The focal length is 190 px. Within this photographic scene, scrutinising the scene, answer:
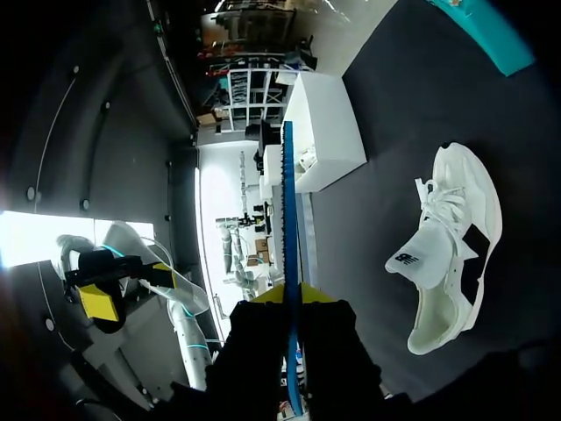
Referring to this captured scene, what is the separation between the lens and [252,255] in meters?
4.474

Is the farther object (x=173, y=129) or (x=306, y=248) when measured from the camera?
(x=173, y=129)

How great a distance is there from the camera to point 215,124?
437.5 centimetres

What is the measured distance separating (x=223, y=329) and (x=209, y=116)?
581.7 centimetres

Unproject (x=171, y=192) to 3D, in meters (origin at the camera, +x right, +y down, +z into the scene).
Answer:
(-3.306, -0.633, 4.161)

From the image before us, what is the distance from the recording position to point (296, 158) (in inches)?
26.61

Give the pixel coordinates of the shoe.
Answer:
(450, 245)

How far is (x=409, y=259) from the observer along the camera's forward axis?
0.152 meters

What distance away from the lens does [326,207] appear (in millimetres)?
723

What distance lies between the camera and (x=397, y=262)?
0.158 meters

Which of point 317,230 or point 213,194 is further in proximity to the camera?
point 213,194

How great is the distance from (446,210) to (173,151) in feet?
18.566

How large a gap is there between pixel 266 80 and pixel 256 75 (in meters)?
0.344

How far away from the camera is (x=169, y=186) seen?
4.114m

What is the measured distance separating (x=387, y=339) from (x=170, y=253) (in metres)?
4.936

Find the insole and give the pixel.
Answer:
(287, 264)

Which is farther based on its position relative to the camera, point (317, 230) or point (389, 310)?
point (317, 230)

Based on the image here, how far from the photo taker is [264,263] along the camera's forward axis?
176.83 inches

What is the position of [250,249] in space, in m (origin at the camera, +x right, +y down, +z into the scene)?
(-1.093, 0.844, 4.494)
